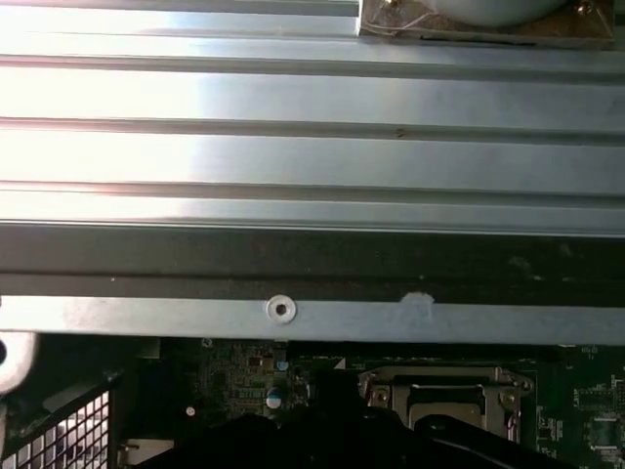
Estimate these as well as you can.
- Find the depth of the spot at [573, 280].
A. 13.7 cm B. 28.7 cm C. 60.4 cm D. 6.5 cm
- D
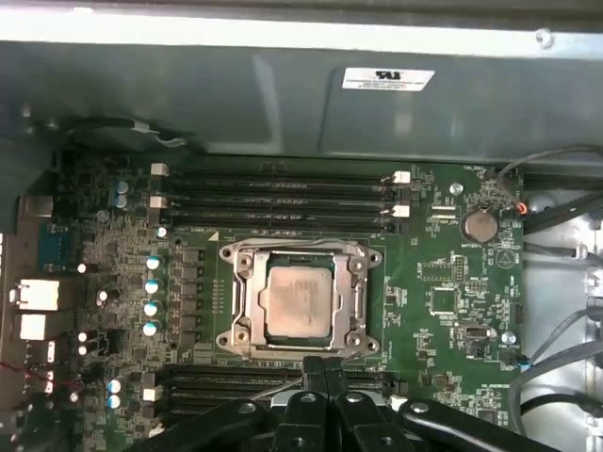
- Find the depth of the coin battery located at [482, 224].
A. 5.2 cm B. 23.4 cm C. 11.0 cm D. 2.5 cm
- B
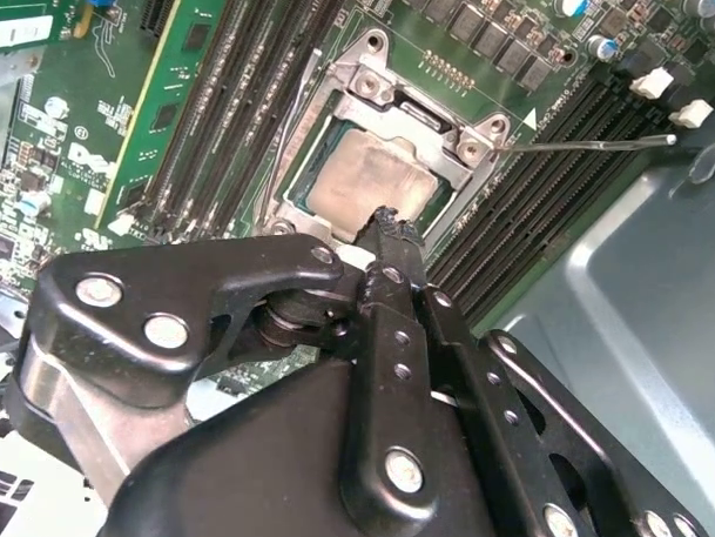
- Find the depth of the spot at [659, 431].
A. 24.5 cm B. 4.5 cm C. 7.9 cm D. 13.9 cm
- D
